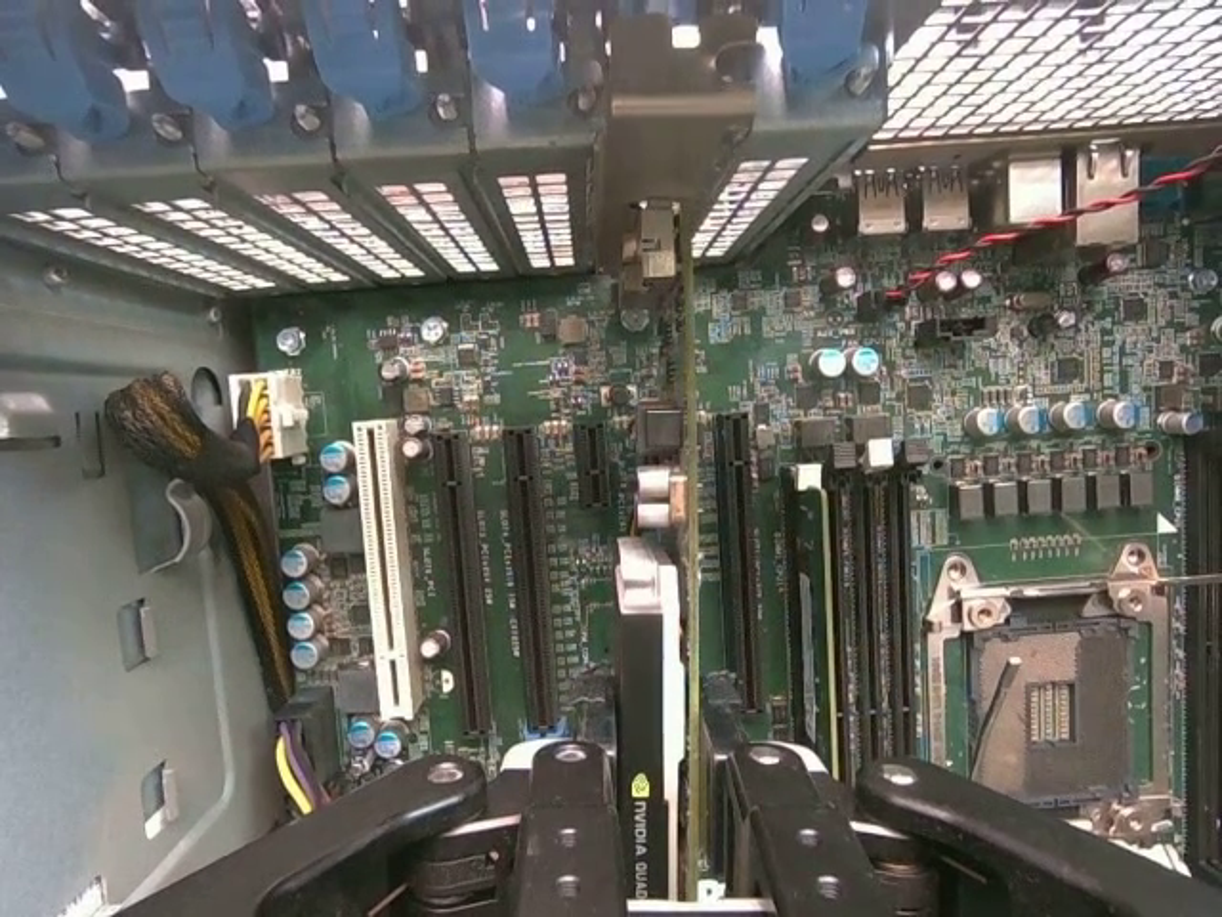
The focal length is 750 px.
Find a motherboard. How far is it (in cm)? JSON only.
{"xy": [940, 482], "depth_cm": 22.7}
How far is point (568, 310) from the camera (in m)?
0.22
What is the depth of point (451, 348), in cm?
22.1
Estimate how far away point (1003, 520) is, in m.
0.23
